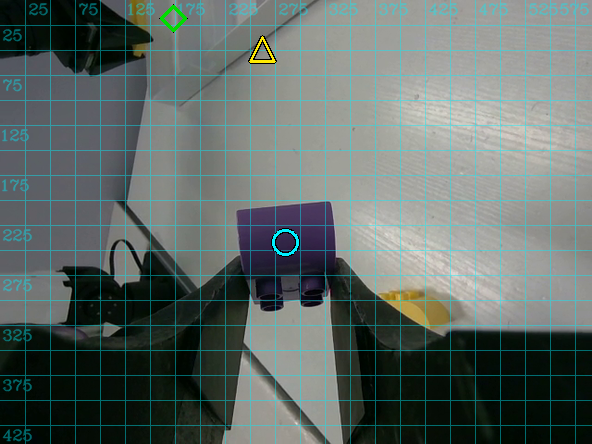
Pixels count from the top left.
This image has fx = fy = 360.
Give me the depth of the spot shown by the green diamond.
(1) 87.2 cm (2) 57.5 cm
2
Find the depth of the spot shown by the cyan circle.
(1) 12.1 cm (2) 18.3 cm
1
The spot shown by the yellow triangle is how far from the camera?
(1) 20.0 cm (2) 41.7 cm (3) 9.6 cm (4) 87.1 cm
2
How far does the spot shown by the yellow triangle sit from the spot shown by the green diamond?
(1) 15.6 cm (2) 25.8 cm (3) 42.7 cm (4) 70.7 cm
2
